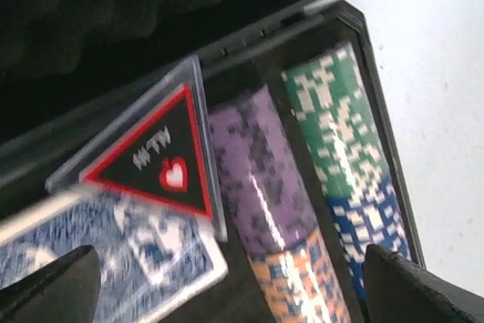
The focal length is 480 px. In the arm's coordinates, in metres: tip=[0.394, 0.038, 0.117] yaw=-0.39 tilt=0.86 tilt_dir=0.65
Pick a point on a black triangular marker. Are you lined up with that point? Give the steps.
Black triangular marker: at (148, 160)
Where the gripper would land, going straight down: (167, 224)
Error right in the image ≈ -0.009 m
Error up in the image ≈ 0.027 m
Image right, in the arm's axes = (cos(yaw), sin(yaw)) = (cos(-0.39), sin(-0.39)) = (0.925, -0.380)
Image up, in the arm's axes = (-sin(yaw), cos(yaw)) = (0.380, 0.925)
Move = error right * image right + error up * image up = -0.009 * (0.925, -0.380) + 0.027 * (0.380, 0.925) = (0.002, 0.028) m
Goal = tip + move = (0.394, 0.038) + (0.002, 0.028) = (0.396, 0.066) m
Length of the move = sqrt(0.002^2 + 0.028^2) = 0.028 m
Lined up (within 0.02 m)? 0.028 >= 0.02, so no
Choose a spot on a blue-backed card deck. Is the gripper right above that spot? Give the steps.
Blue-backed card deck: at (162, 262)
Where the gripper would land, going straight down: (167, 224)
Error right in the image ≈ -0.002 m
Error up in the image ≈ -0.016 m
Image right, in the arm's axes = (cos(yaw), sin(yaw)) = (cos(-0.39), sin(-0.39)) = (0.925, -0.380)
Image up, in the arm's axes = (-sin(yaw), cos(yaw)) = (0.380, 0.925)
Move = error right * image right + error up * image up = -0.002 * (0.925, -0.380) + (-0.016) * (0.380, 0.925) = (-0.008, -0.014) m
Goal = tip + move = (0.394, 0.038) + (-0.008, -0.014) = (0.386, 0.024) m
Length of the move = sqrt((-0.008)^2 + (-0.014)^2) = 0.016 m
Lined up (within 0.02 m)? 0.016 < 0.02, so yes
